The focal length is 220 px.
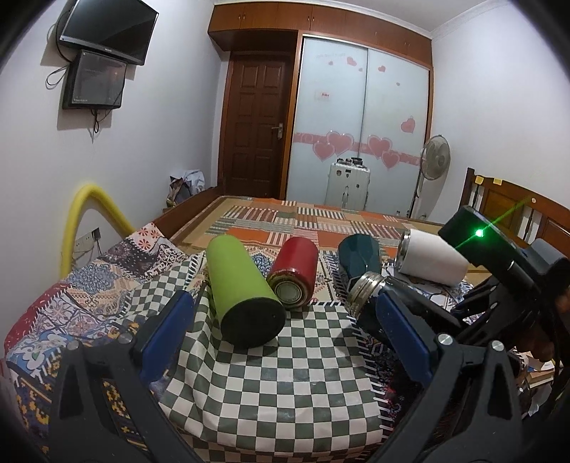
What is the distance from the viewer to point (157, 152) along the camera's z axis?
1.47 meters

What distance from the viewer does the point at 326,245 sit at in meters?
0.90

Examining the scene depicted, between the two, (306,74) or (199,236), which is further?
(306,74)

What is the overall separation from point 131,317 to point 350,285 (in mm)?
308

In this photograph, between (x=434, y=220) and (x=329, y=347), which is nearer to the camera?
(x=329, y=347)

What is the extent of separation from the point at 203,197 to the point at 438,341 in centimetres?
119.3

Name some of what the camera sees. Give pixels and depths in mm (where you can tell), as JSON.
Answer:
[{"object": "white cup", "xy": [433, 262], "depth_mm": 308}, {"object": "green cup", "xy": [242, 292], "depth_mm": 191}, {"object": "table", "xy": [285, 378], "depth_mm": 167}, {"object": "striped cover", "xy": [303, 220], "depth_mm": 1137}, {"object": "dark teal cup", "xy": [358, 256], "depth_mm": 294}, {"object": "yellow hoop", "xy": [89, 206]}]

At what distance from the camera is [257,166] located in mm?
2766

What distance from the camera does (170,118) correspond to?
1538 mm

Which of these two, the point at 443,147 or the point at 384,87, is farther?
the point at 384,87

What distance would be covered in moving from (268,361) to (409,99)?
2.60 meters

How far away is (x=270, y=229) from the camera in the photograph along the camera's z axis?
99.1 cm

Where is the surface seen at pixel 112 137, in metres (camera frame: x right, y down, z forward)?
(-1.026, -0.551, 0.912)

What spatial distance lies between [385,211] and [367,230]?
53.18 inches

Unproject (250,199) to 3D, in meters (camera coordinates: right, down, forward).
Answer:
(-0.224, -0.197, 1.403)

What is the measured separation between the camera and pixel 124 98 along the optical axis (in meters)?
0.89

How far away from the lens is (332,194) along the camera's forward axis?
1.90 metres

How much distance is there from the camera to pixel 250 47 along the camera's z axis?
2052 millimetres
